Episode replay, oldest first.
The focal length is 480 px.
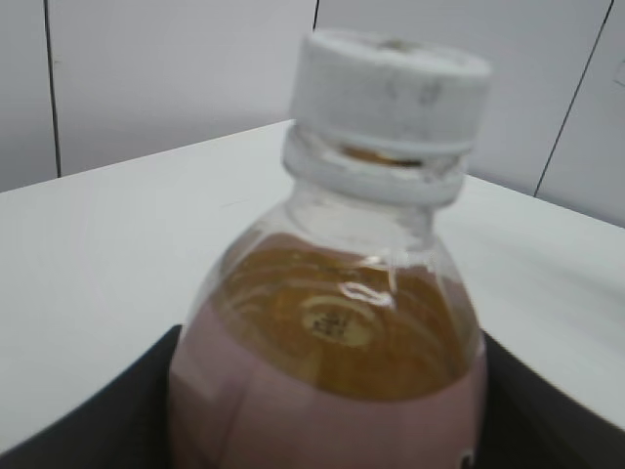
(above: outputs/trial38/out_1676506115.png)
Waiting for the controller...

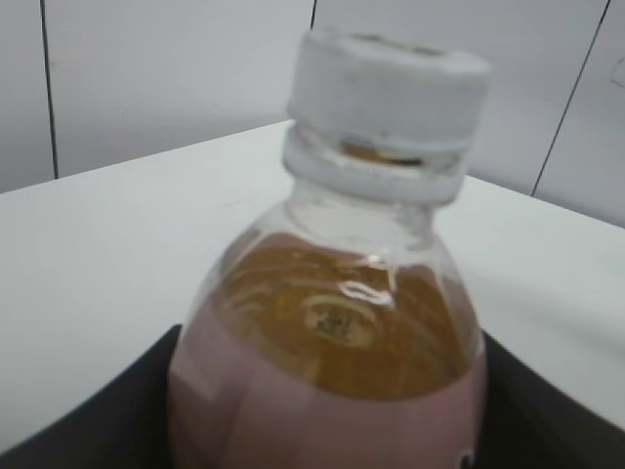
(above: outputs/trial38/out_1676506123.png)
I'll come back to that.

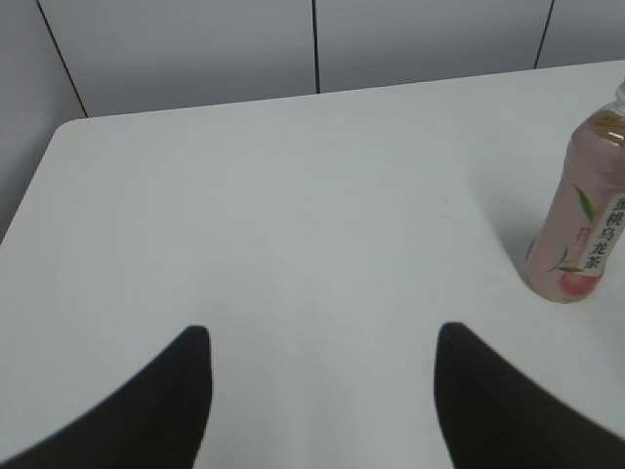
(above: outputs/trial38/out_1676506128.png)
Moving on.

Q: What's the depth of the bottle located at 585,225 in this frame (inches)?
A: ~15.1 inches
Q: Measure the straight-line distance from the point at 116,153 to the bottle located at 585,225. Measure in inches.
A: ~21.8 inches
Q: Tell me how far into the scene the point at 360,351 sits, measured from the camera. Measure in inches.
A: ~16.4 inches
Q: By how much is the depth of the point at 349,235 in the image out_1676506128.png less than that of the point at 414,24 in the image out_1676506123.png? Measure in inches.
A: 6.8 inches
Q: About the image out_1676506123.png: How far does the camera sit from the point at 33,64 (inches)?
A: ~19.8 inches
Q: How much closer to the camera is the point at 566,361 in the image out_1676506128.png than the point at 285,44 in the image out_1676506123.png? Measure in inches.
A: 14.0 inches
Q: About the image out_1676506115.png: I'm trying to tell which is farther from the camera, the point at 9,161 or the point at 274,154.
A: the point at 274,154
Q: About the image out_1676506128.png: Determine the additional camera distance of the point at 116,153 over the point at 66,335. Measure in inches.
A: ~8.1 inches
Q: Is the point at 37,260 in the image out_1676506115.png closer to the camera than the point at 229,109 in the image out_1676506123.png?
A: yes
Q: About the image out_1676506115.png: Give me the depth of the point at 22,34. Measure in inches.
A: ~19.0 inches
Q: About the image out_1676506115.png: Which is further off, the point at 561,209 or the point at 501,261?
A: the point at 561,209
